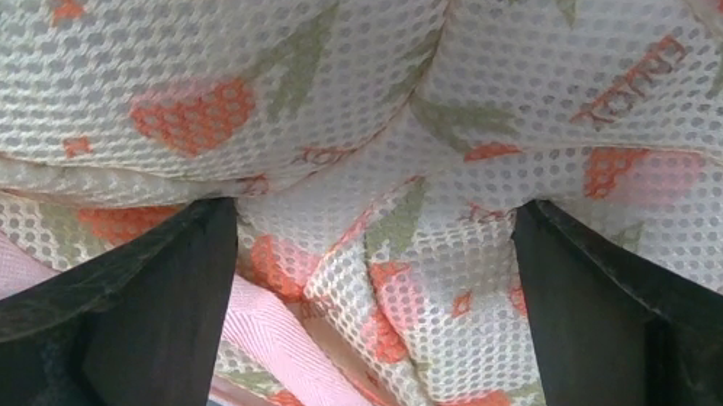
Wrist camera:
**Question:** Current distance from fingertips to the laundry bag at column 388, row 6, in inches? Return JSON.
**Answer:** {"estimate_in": 2.1}

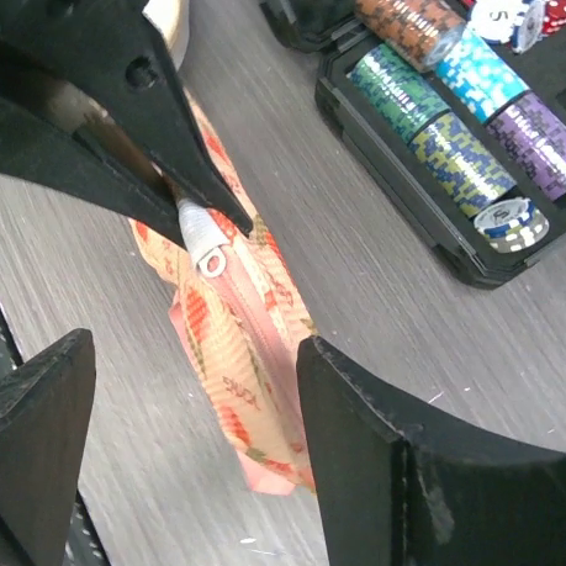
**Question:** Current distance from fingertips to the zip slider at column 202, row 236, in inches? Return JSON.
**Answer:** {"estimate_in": 1.3}

